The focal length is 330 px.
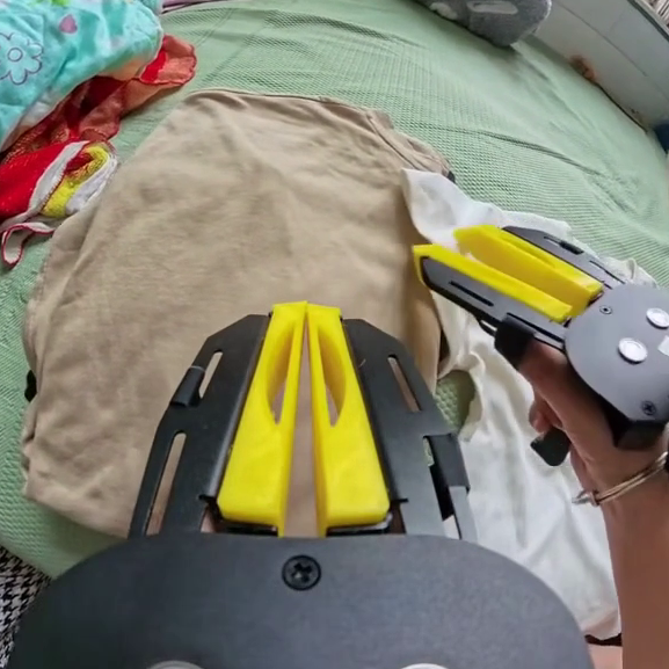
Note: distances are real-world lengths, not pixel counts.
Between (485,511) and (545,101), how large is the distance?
40.71 inches

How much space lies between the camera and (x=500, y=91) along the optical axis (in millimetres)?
608

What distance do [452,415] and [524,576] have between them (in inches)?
12.04

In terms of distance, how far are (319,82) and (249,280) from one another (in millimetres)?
451

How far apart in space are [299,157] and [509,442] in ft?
1.238

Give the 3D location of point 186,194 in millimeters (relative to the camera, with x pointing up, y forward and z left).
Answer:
(102, 207, 106)

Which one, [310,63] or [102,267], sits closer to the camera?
[102,267]

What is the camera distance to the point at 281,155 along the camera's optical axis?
0.247 meters

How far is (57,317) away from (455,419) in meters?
0.372

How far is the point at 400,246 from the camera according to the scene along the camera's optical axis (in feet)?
0.966

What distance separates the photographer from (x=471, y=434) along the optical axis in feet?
1.092

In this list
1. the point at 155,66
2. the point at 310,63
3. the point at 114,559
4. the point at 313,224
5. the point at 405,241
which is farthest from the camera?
the point at 310,63

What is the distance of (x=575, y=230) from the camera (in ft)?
1.563

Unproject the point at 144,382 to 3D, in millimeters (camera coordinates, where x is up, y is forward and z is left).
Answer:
(-32, 191, 125)

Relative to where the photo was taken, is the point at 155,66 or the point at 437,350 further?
the point at 155,66

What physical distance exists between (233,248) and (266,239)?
0.085 feet

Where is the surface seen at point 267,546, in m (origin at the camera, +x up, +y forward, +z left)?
(-0.038, 0.051, 0.011)

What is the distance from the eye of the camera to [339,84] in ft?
1.510

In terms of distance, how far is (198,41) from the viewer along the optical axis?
1.466 ft

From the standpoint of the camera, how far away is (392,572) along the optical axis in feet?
0.160

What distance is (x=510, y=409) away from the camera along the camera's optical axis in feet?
1.146

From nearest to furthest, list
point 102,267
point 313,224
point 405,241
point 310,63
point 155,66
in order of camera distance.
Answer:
point 102,267, point 313,224, point 405,241, point 155,66, point 310,63

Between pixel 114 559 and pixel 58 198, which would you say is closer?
pixel 114 559
